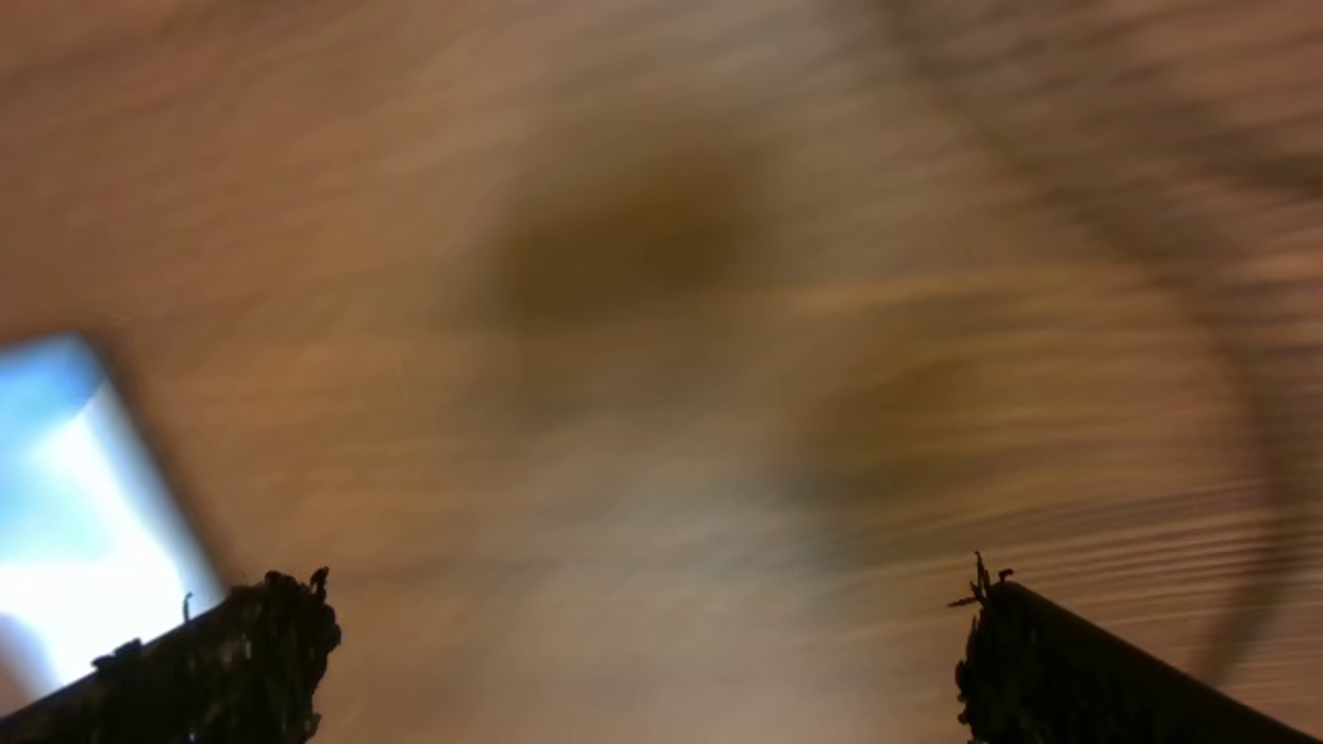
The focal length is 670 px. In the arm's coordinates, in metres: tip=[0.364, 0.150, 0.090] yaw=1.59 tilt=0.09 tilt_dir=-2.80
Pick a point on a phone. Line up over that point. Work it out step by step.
Phone: at (104, 556)
Going straight down, the gripper lands at: (667, 375)
Error right in the picture ≈ -0.175 m
Error up in the picture ≈ -0.063 m
Picture right, in the arm's axes = (cos(yaw), sin(yaw)) = (cos(1.59), sin(1.59)) = (-0.019, 1.000)
Picture up, in the arm's axes = (-sin(yaw), cos(yaw)) = (-1.000, -0.019)
Move = error right × picture right + error up × picture up = -0.175 × (-0.019, 1.000) + (-0.063) × (-1.000, -0.019) = (0.066, -0.174) m
Goal = tip + move = (0.364, 0.150) + (0.066, -0.174) = (0.430, -0.024) m
Length of the move = √(0.066² + (-0.174)²) = 0.186 m
Lined up before moving (within 0.02 m)? 0.186 ≥ 0.02, so no
